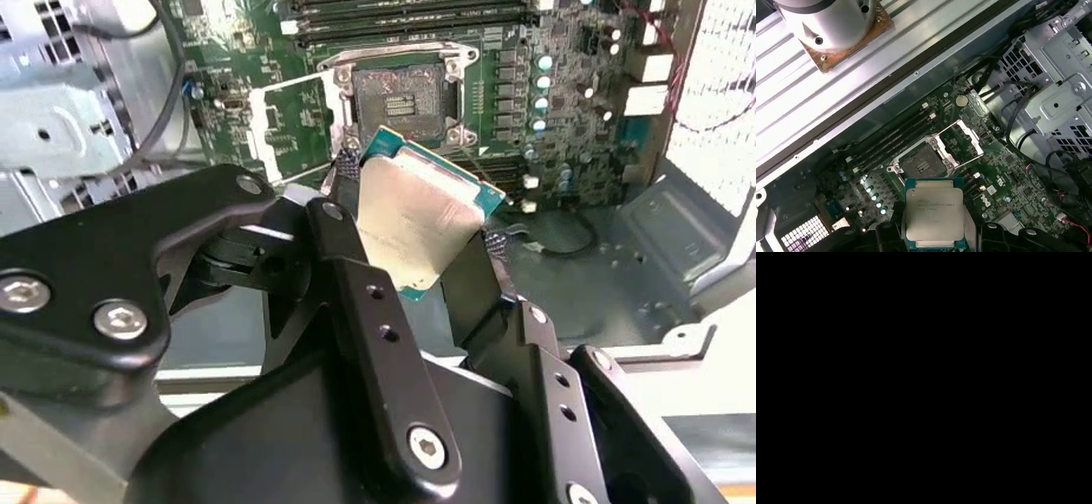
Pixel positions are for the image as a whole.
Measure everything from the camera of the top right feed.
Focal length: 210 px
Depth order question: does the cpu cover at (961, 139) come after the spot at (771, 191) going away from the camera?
yes

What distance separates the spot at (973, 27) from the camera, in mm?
198 millimetres

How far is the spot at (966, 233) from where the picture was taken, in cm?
13.8 centimetres

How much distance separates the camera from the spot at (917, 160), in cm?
33.7 centimetres

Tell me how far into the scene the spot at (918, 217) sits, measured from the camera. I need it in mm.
152 millimetres

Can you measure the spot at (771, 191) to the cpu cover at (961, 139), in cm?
25.8 centimetres

